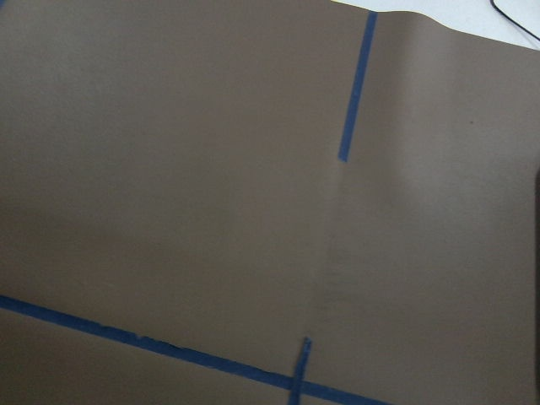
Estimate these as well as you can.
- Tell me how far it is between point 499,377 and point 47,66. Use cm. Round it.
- Approximately 54 cm.
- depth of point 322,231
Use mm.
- Approximately 371 mm.
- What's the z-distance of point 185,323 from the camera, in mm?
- Approximately 349 mm.
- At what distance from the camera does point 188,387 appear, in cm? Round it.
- Approximately 33 cm.
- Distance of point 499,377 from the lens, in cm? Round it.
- Approximately 33 cm.
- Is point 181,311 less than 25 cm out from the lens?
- No.
